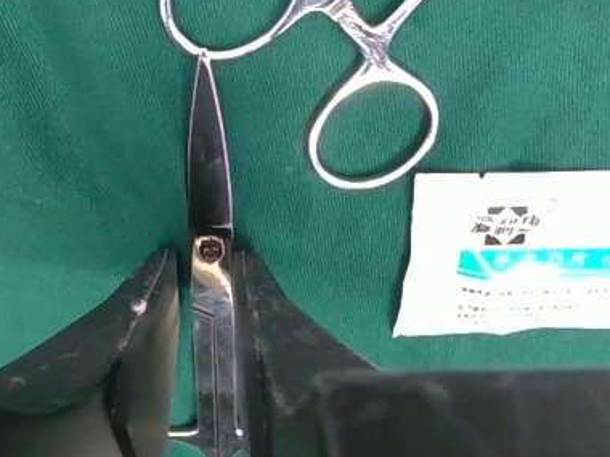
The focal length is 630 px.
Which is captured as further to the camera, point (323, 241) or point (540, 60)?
point (323, 241)

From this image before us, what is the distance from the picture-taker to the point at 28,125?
12.8cm

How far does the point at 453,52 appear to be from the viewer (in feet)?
0.420

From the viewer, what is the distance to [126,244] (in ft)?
0.481

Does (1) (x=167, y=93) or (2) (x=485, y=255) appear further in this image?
(2) (x=485, y=255)

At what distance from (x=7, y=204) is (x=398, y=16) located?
0.312 ft

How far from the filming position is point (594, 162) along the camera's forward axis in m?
0.145

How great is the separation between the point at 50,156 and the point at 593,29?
0.115 metres

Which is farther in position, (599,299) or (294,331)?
(599,299)

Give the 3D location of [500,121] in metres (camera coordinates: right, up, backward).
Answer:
(0.041, 0.023, -0.137)

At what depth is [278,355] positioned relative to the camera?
8.5 centimetres

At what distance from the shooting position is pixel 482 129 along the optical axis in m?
0.138

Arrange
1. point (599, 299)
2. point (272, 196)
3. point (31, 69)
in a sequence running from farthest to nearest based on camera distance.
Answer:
1. point (599, 299)
2. point (272, 196)
3. point (31, 69)

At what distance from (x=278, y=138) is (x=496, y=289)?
67 millimetres

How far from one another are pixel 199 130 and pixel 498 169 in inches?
2.61

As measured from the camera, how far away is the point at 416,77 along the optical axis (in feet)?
0.427

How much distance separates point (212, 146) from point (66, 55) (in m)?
0.036

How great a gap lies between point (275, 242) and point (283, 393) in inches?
3.27

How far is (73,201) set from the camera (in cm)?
13.9

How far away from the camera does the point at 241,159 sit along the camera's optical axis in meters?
0.137

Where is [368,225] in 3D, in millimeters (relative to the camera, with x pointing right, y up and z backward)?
(14, 1, -149)

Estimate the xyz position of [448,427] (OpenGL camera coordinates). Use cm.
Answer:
(0.7, -1.0, -3.3)

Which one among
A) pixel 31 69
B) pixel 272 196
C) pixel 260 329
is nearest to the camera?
pixel 260 329
